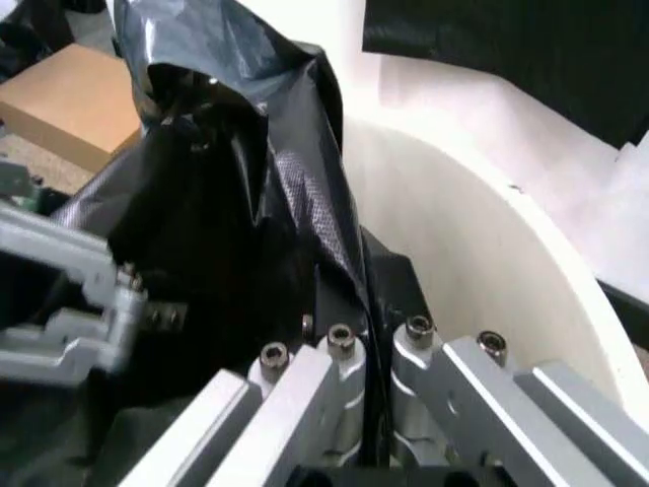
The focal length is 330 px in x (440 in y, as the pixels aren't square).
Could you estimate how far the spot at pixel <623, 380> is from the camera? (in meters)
I'd estimate 0.119 m.
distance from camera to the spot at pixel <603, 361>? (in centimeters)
Roughly 12.3 cm.
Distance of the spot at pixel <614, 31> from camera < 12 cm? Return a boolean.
false
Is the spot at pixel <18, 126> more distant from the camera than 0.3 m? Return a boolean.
true
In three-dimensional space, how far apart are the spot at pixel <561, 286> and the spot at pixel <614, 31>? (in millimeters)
It's about 253 mm.
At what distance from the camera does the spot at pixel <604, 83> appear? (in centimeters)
29.9 cm from the camera.
